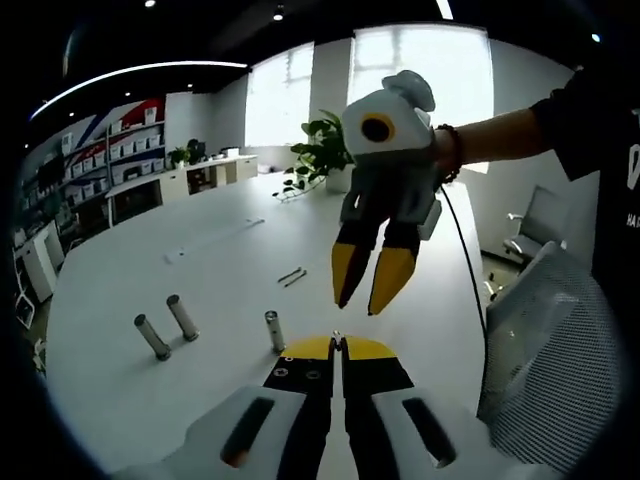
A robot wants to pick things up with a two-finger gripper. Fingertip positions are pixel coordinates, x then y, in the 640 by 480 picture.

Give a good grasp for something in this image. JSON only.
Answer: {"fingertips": [[169, 324], [194, 310]]}

